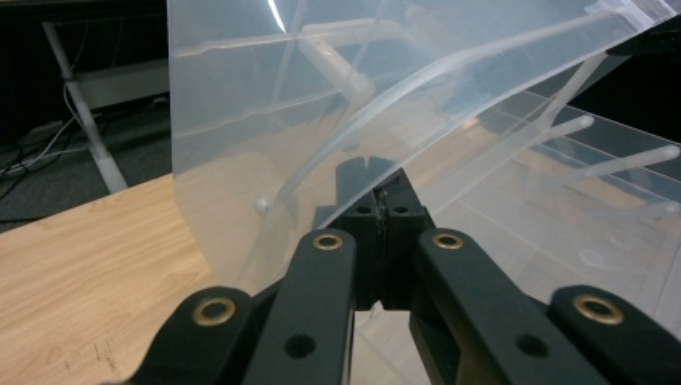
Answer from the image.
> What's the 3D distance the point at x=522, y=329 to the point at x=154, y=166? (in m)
1.728 m
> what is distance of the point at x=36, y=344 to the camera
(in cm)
28.8 cm
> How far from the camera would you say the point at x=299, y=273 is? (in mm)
67 mm
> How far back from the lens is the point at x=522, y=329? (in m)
0.053 m
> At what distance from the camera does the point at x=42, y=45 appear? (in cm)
150.0 cm
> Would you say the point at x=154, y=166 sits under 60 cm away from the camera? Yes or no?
no
